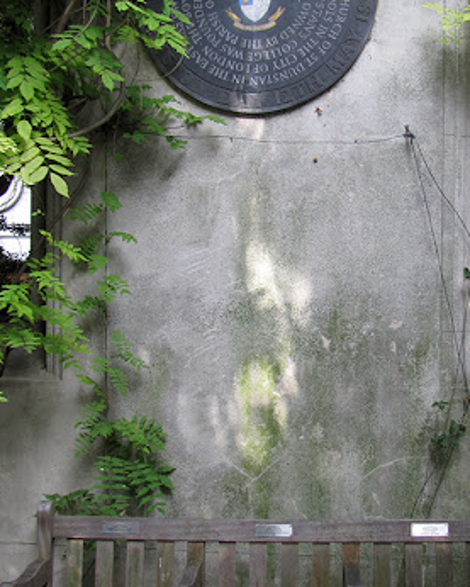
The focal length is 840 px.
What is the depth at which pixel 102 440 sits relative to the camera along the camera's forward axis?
14.7ft

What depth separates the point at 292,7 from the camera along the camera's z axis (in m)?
4.24

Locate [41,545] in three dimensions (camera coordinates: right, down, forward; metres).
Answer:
(-0.86, 1.13, 3.88)

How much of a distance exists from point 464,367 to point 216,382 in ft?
4.19

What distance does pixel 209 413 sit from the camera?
4.39 m

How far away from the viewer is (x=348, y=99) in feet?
14.0

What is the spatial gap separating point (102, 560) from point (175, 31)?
2.48 meters

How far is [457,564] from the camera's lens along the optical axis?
4237 millimetres

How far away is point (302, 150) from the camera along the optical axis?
4.31m

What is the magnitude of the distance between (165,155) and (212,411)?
53.8 inches

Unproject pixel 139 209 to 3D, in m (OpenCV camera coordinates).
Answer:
(-0.50, -0.45, 4.45)

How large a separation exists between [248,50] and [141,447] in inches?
83.1

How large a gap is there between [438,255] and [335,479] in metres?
1.26

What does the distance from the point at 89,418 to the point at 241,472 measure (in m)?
0.83

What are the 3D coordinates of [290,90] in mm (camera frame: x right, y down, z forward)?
(289, -1046, 4264)

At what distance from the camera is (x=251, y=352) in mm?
4363

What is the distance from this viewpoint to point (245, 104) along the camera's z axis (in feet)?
14.1

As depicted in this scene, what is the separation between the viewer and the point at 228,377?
437cm
